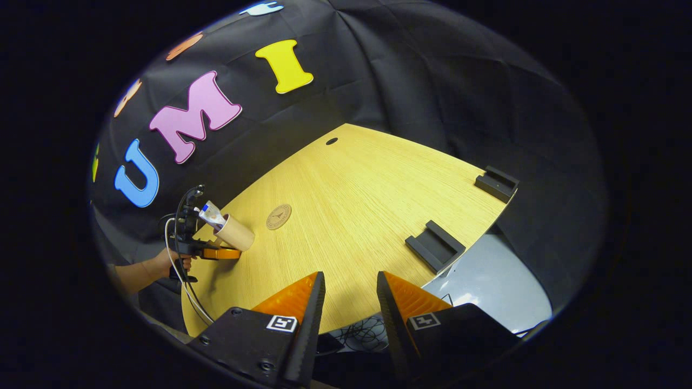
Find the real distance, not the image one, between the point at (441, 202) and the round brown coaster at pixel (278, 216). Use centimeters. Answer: I get 39.1 cm.
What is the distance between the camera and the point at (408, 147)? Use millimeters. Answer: Around 423 mm.
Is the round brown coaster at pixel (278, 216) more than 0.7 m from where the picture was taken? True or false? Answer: False.
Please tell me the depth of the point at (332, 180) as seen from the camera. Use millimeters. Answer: The point at (332, 180) sits about 459 mm away.
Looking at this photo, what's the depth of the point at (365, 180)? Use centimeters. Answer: Roughly 40.1 cm from the viewpoint.
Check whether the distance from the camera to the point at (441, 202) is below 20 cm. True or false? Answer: False.
